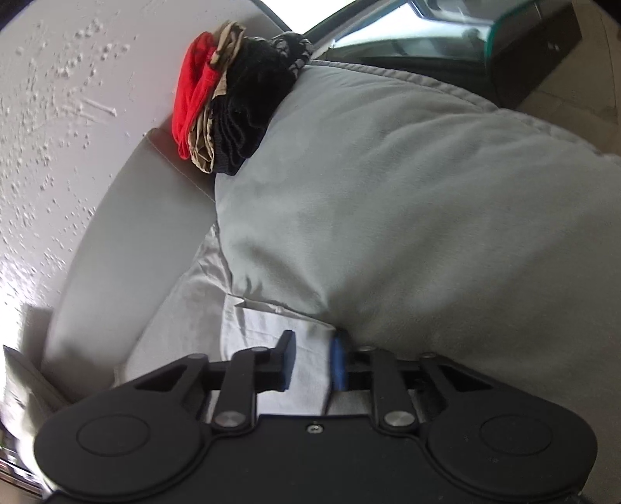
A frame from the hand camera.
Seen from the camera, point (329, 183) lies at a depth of 0.179 m.
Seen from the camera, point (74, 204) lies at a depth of 0.527 m.
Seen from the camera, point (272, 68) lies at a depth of 0.309 m.
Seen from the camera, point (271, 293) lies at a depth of 0.202 m.
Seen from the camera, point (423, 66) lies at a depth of 0.336 m.
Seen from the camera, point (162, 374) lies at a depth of 0.074 m.
